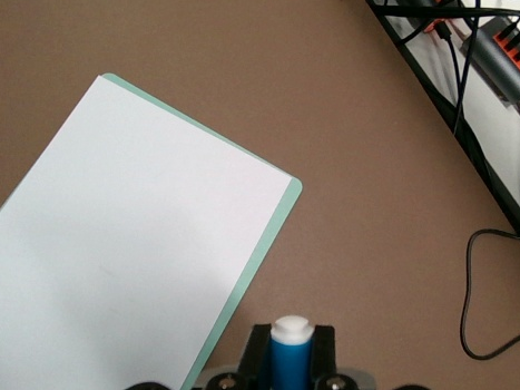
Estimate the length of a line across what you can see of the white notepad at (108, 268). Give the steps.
True span ≈ 22.0 cm
Opposite edges: (1, 207), (220, 332)
Apparent span = √((220 - 1)² + (332 - 207)²) = 252 px
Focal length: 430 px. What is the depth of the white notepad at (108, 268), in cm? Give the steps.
Distance = focal length · true span / apparent span = 430 · 22.0 / 252 = 37.5 cm
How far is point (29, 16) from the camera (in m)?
0.411
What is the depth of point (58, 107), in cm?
40.0
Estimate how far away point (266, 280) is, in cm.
40.6
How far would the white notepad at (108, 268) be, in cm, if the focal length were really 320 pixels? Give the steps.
Distance = focal length · true span / apparent span = 320 · 22.0 / 252 = 27.9 cm
